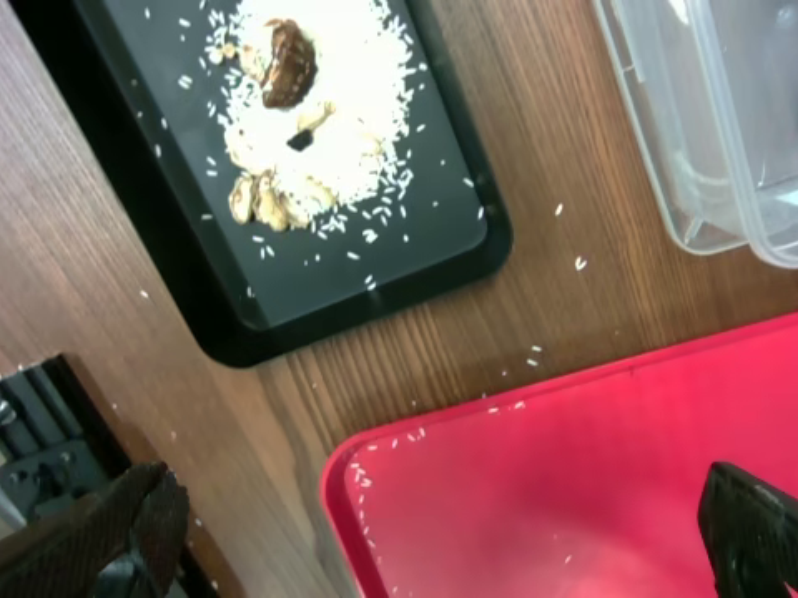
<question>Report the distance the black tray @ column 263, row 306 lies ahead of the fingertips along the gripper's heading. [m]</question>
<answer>0.230 metres</answer>
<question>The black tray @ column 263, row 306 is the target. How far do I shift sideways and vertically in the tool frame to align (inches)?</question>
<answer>left: 4.4 inches / down: 3.1 inches</answer>
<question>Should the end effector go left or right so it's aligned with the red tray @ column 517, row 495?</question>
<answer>right</answer>
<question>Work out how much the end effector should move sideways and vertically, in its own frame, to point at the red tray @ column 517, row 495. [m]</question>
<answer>right: 0.052 metres / down: 0.215 metres</answer>
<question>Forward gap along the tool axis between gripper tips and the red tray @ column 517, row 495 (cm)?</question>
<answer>20.6 centimetres</answer>
